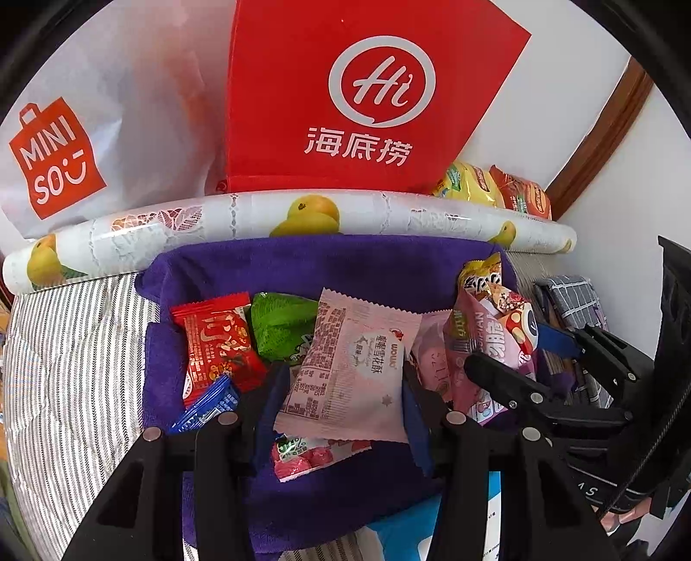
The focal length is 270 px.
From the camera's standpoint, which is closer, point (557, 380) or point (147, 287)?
point (147, 287)

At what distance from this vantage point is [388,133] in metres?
0.193

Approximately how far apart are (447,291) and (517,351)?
0.466 feet

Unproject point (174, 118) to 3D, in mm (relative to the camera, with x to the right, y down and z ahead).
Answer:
(-125, -136, 135)

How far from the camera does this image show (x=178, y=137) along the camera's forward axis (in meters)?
0.151

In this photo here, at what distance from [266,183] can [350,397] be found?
0.200m

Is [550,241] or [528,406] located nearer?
[528,406]

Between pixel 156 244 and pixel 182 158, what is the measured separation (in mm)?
77

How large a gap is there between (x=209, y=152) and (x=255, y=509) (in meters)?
0.286

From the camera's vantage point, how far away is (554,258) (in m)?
0.416

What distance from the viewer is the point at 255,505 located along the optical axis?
0.122m

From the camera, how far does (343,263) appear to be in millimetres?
227

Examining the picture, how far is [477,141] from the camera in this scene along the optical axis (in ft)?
1.127

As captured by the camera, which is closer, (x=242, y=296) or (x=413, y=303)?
(x=242, y=296)

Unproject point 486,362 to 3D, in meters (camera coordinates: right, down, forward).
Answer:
(0.077, 0.033, 0.123)

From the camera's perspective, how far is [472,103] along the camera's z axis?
168 mm

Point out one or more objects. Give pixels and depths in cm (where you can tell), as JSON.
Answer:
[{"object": "strawberry candy wrapper", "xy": [311, 455], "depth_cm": 14.6}, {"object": "purple cloth", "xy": [328, 263], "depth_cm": 22.3}, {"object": "green packet", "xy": [281, 324], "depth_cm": 14.9}, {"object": "pale pink flat packet", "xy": [352, 367], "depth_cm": 10.6}, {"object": "red packet", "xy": [216, 341], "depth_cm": 14.2}, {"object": "striped bed", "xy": [74, 345]}]

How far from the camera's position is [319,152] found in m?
0.202
